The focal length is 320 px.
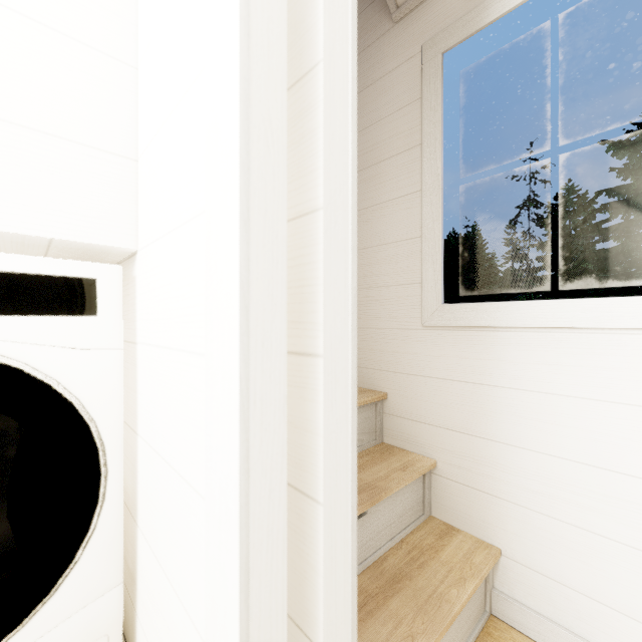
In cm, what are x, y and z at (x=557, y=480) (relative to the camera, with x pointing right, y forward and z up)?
(83, 113, -57)

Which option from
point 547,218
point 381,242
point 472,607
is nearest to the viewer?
point 472,607

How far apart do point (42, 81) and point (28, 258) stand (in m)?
0.36

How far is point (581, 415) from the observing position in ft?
3.56

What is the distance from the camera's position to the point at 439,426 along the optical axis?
145 centimetres

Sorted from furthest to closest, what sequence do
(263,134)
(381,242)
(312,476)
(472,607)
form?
(381,242) → (472,607) → (312,476) → (263,134)

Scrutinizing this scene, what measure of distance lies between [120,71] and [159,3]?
0.18 metres

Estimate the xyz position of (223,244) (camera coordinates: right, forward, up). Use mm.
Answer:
(-125, 409, 98)

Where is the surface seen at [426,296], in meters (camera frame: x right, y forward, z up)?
(0.49, 1.48, 0.11)

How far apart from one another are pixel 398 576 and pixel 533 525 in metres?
0.53

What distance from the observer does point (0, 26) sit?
615 mm

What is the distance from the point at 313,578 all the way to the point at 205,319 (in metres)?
0.43

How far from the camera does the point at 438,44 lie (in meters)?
1.44

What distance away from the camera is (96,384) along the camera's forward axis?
710 millimetres

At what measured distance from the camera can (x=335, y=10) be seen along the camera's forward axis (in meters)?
0.49

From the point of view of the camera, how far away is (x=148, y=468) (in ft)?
2.32

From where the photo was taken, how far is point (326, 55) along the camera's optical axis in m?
0.48

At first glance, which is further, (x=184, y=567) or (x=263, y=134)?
(x=184, y=567)

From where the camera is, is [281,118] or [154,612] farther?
[154,612]

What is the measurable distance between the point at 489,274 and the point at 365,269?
188ft

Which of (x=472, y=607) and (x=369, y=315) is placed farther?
(x=369, y=315)

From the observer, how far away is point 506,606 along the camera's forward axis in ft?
4.05

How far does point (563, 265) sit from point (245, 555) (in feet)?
173
